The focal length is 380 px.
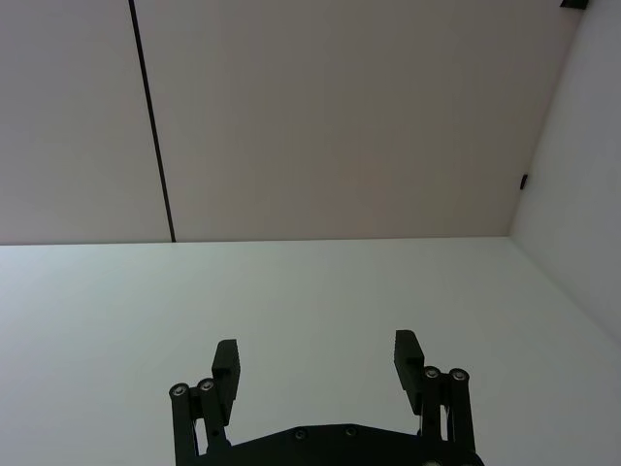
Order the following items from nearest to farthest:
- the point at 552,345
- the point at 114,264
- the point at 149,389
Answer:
the point at 149,389 < the point at 552,345 < the point at 114,264

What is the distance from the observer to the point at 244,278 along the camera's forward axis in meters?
0.41

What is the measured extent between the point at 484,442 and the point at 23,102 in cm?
49.2

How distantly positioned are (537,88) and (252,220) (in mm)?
332

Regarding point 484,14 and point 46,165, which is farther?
point 46,165

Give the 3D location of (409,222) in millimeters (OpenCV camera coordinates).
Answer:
(124, -13, 461)

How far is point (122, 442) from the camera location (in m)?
0.26

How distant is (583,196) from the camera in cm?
37.0

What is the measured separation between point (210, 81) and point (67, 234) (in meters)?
0.25

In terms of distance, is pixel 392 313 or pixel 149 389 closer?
pixel 149 389

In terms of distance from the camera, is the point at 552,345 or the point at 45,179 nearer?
the point at 552,345

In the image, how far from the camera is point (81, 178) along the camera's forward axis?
40.9 centimetres

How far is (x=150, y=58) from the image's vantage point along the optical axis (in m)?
0.35

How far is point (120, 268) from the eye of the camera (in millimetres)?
415

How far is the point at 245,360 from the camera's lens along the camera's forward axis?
320 mm

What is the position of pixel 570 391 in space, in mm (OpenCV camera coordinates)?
(208, 125, 300)

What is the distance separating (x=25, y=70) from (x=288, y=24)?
0.812 feet

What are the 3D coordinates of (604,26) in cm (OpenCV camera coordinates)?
(26.2, -18.2, 33.5)

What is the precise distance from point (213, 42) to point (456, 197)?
309mm

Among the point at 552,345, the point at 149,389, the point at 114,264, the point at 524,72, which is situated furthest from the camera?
the point at 114,264

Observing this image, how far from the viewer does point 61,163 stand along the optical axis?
0.40 metres

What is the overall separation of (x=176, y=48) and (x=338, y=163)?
0.19m

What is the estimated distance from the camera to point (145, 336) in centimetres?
33.8
